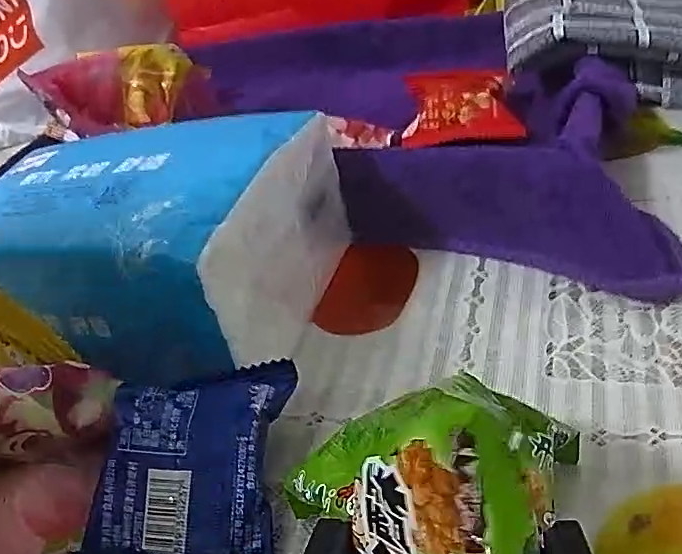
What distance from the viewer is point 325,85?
389 mm

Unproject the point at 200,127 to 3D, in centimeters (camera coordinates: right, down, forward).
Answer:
(-5.1, -5.4, 21.2)

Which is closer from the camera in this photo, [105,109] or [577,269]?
[577,269]

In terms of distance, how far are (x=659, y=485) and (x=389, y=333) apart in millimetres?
96

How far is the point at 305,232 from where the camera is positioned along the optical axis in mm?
204

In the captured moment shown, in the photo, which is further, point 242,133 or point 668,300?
point 242,133

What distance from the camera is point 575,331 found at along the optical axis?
0.177 meters

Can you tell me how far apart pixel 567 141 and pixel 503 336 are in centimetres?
7.2

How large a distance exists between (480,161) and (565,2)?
0.541ft

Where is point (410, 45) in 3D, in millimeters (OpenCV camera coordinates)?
(40, -153, 383)

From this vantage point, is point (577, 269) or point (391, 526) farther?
point (577, 269)

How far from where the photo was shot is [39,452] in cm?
14.6

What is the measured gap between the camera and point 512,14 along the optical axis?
31.8 cm

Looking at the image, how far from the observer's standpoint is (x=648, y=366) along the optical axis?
0.159 meters

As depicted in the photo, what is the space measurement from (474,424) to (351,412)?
8.6 cm

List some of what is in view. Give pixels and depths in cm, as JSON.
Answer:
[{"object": "green snack bag", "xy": [457, 511], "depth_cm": 8.2}, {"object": "dark blue packet", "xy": [186, 481], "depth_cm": 14.3}, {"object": "purple towel", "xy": [536, 210], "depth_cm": 19.7}]

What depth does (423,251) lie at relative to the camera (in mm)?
225

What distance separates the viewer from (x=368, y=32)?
39.3 cm
